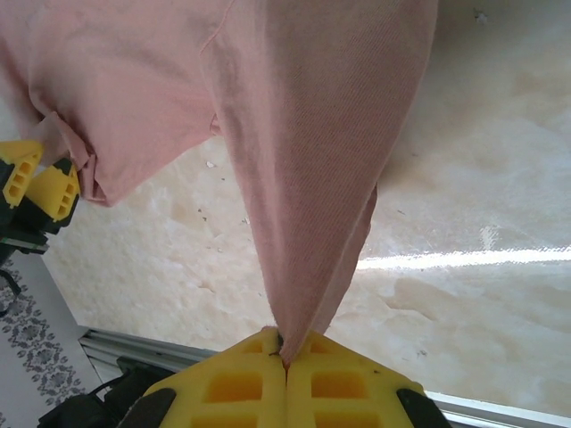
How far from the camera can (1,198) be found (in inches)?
11.74

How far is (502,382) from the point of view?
20.2cm

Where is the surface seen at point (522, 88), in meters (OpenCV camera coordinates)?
(0.099, -0.054, 0.145)

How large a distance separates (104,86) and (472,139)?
1.033 ft

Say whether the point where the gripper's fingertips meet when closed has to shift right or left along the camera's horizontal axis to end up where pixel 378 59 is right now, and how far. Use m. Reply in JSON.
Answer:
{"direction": "right", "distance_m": 0.028}

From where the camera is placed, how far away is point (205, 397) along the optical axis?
0.064 m

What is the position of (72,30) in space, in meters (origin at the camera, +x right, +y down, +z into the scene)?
(-0.198, -0.174, 0.322)

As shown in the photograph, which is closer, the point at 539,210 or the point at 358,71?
the point at 358,71

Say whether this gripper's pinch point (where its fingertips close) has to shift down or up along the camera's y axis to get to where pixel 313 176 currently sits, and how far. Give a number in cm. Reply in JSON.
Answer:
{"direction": "up", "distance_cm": 4.6}

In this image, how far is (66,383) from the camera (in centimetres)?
75.2

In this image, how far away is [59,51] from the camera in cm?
34.9

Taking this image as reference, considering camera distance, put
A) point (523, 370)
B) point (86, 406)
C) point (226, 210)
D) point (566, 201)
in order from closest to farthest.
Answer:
point (566, 201) < point (523, 370) < point (226, 210) < point (86, 406)

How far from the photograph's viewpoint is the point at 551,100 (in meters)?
0.140

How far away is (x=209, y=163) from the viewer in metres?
0.281

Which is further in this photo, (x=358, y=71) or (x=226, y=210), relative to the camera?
(x=226, y=210)

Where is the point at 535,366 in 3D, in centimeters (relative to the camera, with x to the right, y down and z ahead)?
(13.4, 8.0, 18.6)

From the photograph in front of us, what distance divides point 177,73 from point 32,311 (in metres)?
0.716

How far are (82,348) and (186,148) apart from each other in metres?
0.714

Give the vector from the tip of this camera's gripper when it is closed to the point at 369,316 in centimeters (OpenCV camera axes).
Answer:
(5.8, 3.4, 15.0)

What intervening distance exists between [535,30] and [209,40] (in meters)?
0.178

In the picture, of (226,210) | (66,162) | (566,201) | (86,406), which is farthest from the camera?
(86,406)

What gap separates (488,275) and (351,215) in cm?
13.3

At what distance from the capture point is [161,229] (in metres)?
0.369

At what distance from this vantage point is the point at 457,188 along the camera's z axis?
17.5 centimetres

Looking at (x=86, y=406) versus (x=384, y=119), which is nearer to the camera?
(x=384, y=119)

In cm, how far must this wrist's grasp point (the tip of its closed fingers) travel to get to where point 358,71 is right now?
8.2

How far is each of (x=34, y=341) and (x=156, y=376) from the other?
0.368 metres
